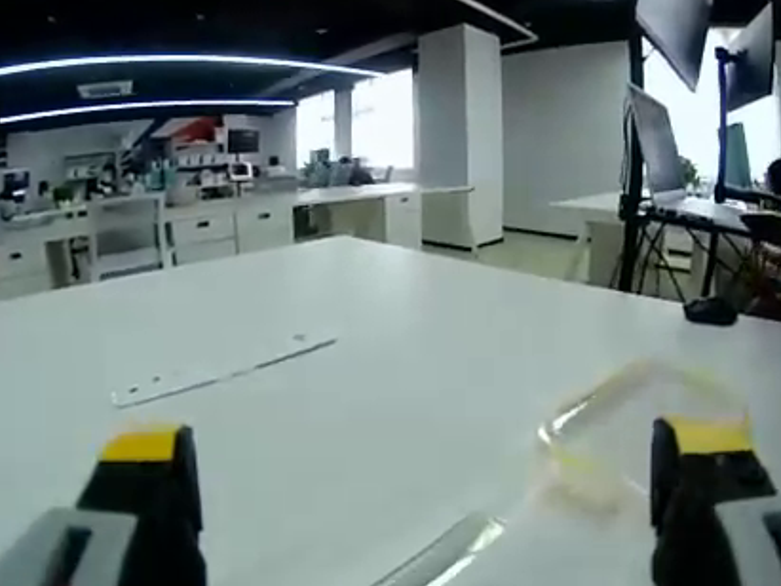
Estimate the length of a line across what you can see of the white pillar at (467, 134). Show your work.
True size ≈ 97.6 cm
Edges: (419, 134), (502, 134)
Size in the image = 502 − 419 = 83 px
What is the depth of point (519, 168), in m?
5.03
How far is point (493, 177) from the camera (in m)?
4.54
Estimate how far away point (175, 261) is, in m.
1.96
